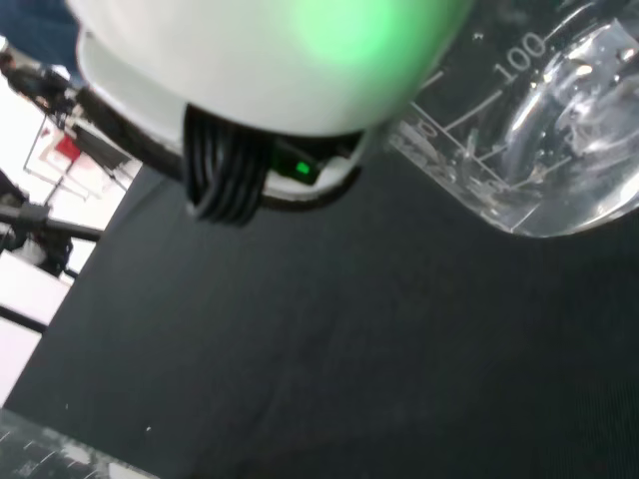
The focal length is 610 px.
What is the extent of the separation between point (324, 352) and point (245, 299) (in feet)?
0.30

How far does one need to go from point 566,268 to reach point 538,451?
50 mm

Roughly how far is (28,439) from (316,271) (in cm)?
12.8

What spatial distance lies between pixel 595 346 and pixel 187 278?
0.976ft

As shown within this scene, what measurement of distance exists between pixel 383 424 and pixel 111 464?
94 mm

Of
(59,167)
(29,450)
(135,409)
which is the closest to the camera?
(29,450)

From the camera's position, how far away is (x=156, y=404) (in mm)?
317

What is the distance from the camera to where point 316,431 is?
204mm

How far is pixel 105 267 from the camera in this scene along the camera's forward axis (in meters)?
0.61

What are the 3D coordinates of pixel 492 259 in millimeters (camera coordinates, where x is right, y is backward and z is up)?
(52, -188, -6)

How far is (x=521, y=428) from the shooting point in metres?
0.15

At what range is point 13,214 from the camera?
75.7cm

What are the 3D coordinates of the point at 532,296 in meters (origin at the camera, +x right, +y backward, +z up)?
(0.057, -0.167, -0.015)

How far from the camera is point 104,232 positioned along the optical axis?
738mm

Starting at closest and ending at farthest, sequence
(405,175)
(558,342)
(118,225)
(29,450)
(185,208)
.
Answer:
(558,342) → (29,450) → (405,175) → (185,208) → (118,225)

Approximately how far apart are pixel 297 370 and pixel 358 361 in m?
0.04

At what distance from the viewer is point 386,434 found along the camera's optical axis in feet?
0.59

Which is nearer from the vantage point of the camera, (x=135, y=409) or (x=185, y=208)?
(x=135, y=409)

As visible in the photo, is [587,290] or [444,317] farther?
[444,317]

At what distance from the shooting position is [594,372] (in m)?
0.14

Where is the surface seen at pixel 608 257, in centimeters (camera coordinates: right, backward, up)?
(7.2, -15.6, -0.4)

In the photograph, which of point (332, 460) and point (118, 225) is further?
point (118, 225)

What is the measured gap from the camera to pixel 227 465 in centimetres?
23.3
